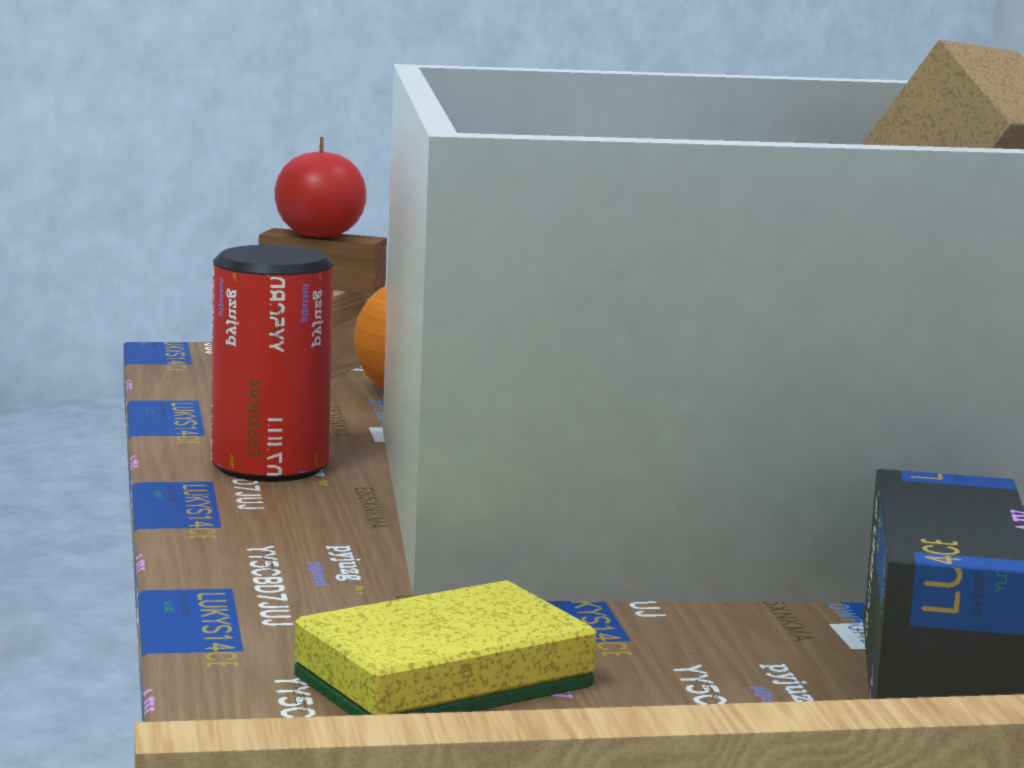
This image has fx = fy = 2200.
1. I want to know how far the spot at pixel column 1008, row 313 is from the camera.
103.6cm
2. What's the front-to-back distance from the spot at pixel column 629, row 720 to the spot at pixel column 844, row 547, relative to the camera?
47.3cm
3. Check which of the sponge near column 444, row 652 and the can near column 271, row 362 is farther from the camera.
the can
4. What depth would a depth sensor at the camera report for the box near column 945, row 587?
88.5cm
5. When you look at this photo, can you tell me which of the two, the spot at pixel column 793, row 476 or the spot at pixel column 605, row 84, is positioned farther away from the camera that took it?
the spot at pixel column 605, row 84
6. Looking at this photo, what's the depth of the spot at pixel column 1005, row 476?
105.7cm
